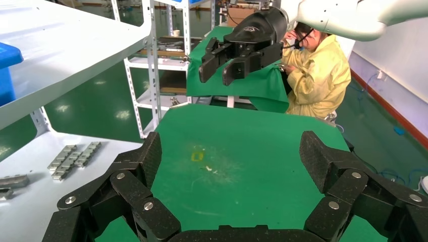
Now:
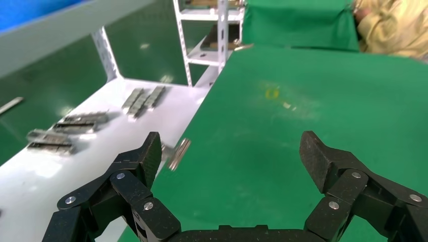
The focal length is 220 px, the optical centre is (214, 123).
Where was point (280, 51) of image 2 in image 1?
[211, 110]
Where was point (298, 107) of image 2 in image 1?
[219, 170]
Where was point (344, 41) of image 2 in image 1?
[276, 93]
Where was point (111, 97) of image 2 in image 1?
[37, 155]
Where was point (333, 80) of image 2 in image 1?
[253, 141]
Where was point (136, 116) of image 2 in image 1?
[62, 178]
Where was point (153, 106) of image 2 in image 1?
[84, 165]
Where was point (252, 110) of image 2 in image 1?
[176, 174]
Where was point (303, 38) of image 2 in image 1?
[241, 89]
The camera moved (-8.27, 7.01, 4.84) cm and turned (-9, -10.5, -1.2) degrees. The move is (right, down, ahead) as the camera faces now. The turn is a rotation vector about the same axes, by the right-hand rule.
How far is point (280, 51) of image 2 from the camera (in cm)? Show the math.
Match in image 1: (211, 110)
Lens distortion: small
Without the rotation = (211, 110) rotated by (9, 10.5, 1.2) degrees = (253, 75)
Disparity in x = 253 - 280 = -27 px
Pixels from centre = 253 - 214 = 39 px
Depth = (focal length * move right - pixels from centre * move ahead) / disparity = (220 * (-8.27) - 39 * 4.84) / (-27) = (-1819.4 - 188.76) / (-27) = -2008.16 / (-27) = 74.4 cm
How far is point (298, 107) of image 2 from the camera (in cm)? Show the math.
Match in image 1: (219, 170)
Lens distortion: small
Without the rotation = (219, 170) rotated by (9, 10.5, 1.2) degrees = (259, 136)
Disparity in x = 259 - 298 = -39 px
Pixels from centre = 259 - 214 = 45 px
Depth = (focal length * move right - pixels from centre * move ahead) / disparity = (220 * (-8.27) - 45 * 4.84) / (-39) = (-1819.4 - 217.8) / (-39) = -2037.2 / (-39) = 52.2 cm
